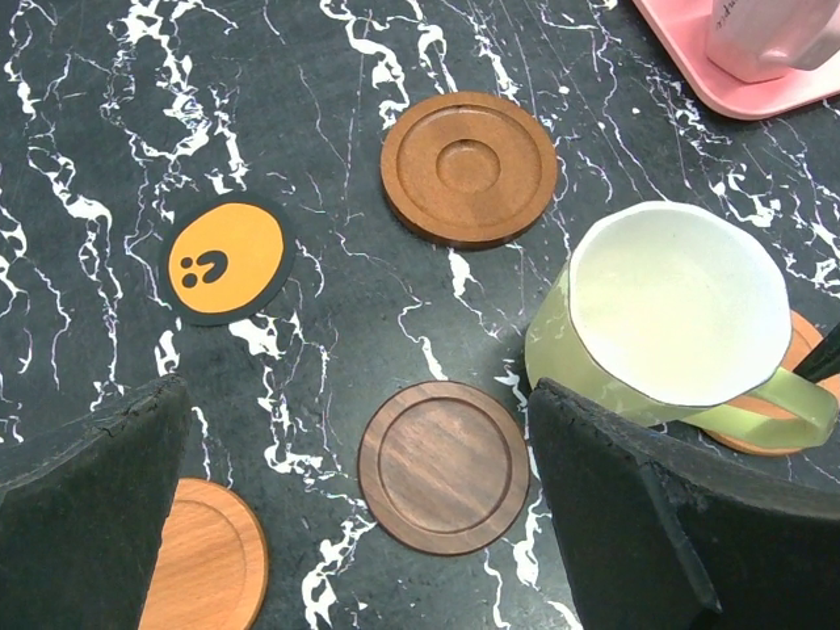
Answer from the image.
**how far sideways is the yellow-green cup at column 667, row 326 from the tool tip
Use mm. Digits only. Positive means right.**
113

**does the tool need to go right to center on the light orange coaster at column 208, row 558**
No

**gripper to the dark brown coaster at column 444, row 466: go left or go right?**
right

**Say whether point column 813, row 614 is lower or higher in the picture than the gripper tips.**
Lower

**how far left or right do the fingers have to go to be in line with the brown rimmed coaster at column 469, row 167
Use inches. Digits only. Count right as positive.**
2.6

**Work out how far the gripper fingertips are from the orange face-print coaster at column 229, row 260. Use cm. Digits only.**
21.7

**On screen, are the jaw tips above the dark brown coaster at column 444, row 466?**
Yes

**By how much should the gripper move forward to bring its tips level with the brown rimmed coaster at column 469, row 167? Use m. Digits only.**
0.221

